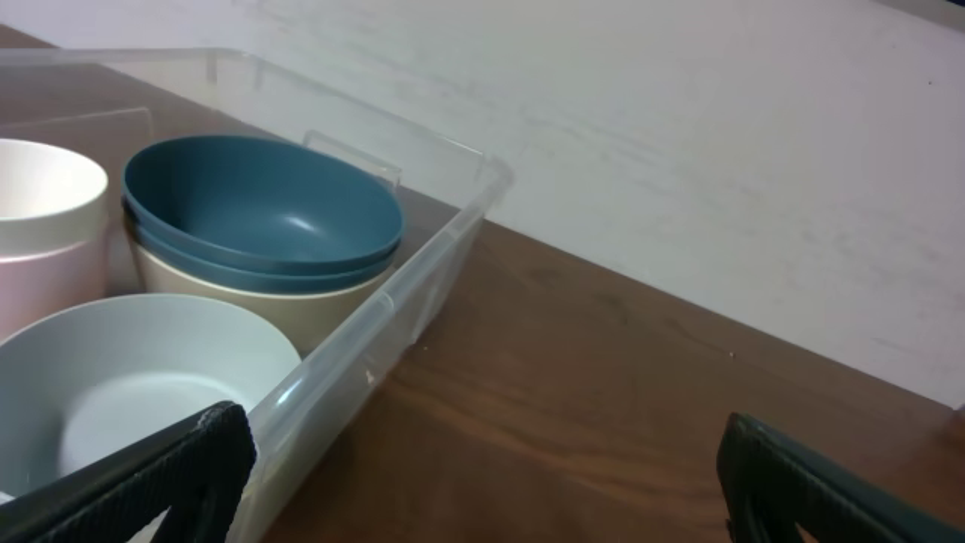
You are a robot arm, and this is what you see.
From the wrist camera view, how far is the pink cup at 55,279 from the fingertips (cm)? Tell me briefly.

About 23.2 centimeters.

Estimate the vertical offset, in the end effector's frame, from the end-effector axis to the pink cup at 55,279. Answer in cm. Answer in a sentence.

It's 2.5 centimeters down.

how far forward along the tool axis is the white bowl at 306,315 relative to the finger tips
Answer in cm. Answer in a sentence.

The white bowl at 306,315 is 17.2 centimeters ahead.

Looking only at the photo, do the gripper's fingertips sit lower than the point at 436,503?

No.

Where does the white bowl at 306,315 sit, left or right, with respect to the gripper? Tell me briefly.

My answer: left.

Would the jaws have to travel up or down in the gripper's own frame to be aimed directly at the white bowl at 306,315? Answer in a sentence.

It's down.

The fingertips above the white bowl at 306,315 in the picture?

No.

